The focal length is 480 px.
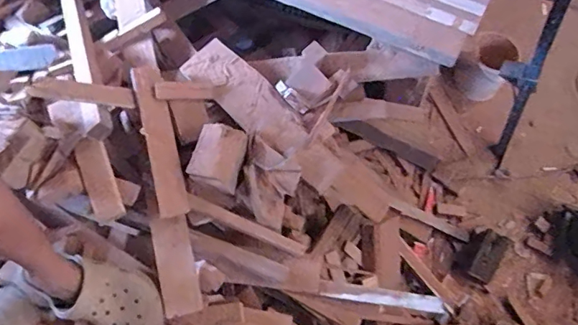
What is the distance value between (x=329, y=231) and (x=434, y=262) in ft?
1.41

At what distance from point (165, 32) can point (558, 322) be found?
1465mm

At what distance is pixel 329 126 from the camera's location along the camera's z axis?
1001 mm

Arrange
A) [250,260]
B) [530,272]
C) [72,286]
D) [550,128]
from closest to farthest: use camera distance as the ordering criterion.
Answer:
[72,286], [250,260], [530,272], [550,128]

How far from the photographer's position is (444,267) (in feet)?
4.99

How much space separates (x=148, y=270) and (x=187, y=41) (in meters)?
0.54

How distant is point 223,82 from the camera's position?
1.02 m

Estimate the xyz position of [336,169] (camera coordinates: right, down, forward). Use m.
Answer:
(0.095, 0.014, 0.956)

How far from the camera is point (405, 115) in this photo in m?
1.28

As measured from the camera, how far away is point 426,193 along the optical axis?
165.0cm

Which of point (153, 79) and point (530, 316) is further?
point (530, 316)

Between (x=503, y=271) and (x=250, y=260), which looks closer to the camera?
(x=250, y=260)

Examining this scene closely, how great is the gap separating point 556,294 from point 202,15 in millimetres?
1475

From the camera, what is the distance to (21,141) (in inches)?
37.28

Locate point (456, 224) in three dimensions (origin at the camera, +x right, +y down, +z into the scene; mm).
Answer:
(558, 208, 1591)

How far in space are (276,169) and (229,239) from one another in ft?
0.61

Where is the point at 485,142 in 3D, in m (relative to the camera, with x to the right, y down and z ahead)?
(0.733, -0.075, 1.776)

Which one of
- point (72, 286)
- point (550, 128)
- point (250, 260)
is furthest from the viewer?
point (550, 128)

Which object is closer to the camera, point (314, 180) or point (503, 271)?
point (314, 180)

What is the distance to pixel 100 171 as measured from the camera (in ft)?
3.06

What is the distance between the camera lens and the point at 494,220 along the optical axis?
1621 mm

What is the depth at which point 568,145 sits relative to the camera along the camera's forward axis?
1.79 m

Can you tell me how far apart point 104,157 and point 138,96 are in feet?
0.45
